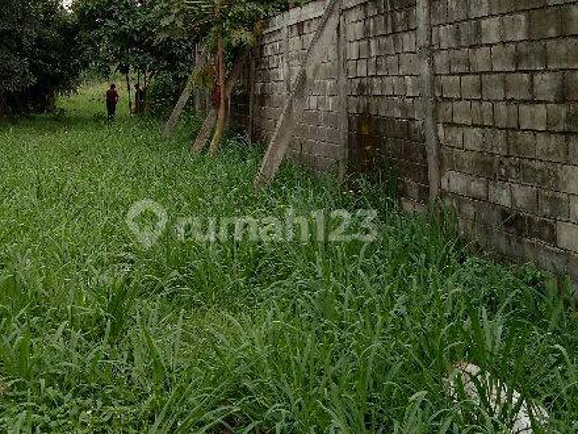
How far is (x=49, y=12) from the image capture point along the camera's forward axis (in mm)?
18949

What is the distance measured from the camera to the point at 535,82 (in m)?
4.35

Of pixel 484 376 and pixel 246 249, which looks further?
pixel 246 249

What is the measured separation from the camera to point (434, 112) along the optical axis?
5.58 m

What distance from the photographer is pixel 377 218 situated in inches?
227

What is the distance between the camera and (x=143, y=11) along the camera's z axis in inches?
681

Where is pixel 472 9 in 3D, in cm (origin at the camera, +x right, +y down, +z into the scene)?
(106, -120, 496)

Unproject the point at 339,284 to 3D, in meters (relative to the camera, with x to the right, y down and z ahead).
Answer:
(0.24, 0.33, 4.08)

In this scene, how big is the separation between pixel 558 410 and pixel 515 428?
0.17 m

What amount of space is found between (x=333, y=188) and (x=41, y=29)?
1363cm

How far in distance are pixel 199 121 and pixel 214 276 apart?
32.0 ft

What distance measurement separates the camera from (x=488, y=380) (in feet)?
10.1

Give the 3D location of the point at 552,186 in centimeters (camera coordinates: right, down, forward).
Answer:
(131, -15, 426)

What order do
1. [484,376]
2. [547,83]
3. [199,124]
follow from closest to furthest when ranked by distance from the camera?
1. [484,376]
2. [547,83]
3. [199,124]

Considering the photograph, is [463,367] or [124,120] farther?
[124,120]

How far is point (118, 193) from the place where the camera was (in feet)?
22.9

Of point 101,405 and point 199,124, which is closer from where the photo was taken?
point 101,405

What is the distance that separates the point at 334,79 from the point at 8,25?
12.1 m

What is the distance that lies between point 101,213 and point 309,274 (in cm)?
230

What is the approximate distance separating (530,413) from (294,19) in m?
6.51

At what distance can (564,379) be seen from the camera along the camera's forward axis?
3.21 meters

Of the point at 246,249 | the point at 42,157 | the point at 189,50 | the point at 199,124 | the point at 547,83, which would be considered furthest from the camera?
the point at 189,50

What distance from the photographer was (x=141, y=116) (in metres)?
19.0
